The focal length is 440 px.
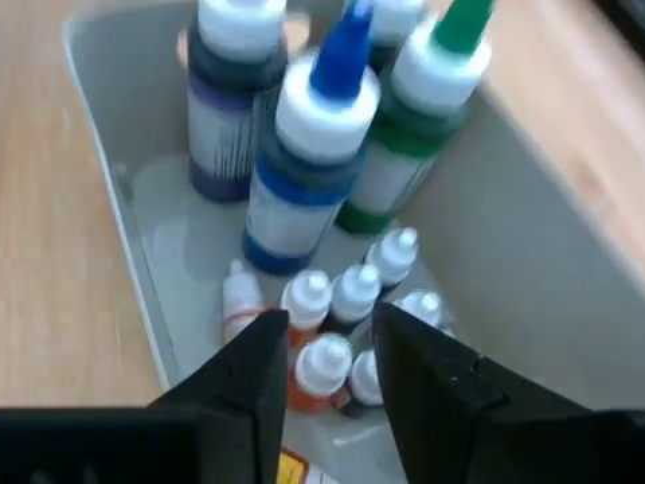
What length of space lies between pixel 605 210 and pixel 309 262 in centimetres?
18.5

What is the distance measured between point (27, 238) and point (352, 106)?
0.149 meters

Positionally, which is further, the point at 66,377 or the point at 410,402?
the point at 66,377

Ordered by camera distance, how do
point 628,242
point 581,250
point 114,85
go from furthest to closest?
point 628,242
point 114,85
point 581,250

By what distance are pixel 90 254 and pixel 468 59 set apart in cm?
16.3

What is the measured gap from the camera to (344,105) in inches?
4.82

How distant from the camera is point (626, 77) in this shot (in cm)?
34.7

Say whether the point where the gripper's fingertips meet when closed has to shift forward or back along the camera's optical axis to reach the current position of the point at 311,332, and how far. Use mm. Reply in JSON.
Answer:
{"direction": "forward", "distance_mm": 48}

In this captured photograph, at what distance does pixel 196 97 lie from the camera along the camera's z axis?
15.8 cm

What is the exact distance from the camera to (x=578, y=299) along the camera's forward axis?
149 mm

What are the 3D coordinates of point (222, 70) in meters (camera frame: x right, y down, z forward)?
(-0.034, -0.058, 0.146)

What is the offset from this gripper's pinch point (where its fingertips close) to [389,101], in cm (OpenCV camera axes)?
(2.0, -6.6, 4.0)

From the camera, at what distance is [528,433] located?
5.0 centimetres

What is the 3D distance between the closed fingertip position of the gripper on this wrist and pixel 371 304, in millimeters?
50

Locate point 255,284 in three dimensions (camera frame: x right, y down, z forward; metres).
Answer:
(-0.028, 0.017, 0.179)

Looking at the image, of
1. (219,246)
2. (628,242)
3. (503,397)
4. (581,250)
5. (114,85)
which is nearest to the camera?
(503,397)

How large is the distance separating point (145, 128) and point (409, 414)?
0.170 m

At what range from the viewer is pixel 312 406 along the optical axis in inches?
6.18

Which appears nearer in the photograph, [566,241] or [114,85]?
[566,241]

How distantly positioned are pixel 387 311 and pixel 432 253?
0.349 feet

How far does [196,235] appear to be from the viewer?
0.195 metres

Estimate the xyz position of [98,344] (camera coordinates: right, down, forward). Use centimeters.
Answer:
(-8.7, 4.0, 16.4)

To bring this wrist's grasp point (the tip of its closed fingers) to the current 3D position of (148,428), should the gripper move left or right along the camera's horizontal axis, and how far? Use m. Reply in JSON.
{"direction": "left", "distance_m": 0.016}

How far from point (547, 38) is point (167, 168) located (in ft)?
1.018

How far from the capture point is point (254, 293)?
173 millimetres

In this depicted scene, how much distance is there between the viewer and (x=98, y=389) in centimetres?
15.6

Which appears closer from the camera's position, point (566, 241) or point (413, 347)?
point (413, 347)
